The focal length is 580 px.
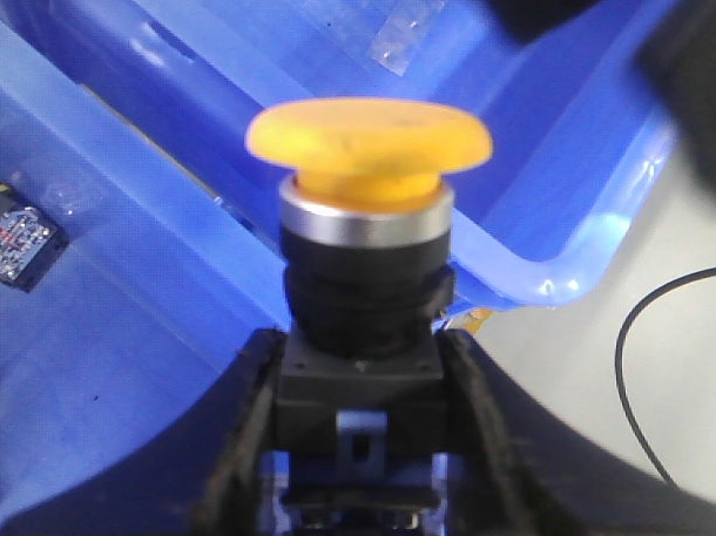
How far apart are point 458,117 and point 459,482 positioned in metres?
0.067

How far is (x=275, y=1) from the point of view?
1.353 feet

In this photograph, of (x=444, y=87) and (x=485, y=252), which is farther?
(x=444, y=87)

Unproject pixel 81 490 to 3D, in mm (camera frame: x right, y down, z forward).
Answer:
(-32, 26, 70)

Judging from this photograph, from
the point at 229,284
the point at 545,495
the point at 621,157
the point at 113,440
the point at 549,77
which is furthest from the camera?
the point at 549,77

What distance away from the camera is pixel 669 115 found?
0.234 metres

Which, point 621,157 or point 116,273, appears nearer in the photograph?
point 621,157

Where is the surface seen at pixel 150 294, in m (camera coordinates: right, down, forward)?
(-0.107, 0.014, 0.301)

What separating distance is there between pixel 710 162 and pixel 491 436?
0.325ft

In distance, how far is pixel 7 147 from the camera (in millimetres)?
235

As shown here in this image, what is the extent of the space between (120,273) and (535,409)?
0.876ft

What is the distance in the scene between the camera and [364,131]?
0.095 metres

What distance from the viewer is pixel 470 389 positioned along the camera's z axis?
0.096m

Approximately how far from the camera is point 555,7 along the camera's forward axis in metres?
0.155

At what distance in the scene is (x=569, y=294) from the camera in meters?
0.196

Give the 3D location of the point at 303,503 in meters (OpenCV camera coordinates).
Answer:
(-0.005, 0.023, 0.059)

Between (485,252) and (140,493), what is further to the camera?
(485,252)

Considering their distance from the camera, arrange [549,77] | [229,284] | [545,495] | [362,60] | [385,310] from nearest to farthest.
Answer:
[545,495] < [385,310] < [229,284] < [362,60] < [549,77]

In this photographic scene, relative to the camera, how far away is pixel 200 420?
0.275 ft

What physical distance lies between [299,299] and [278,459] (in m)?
0.039

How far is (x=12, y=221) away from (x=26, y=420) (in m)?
0.099

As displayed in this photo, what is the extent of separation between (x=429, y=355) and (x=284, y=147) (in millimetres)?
43

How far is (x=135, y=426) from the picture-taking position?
304mm
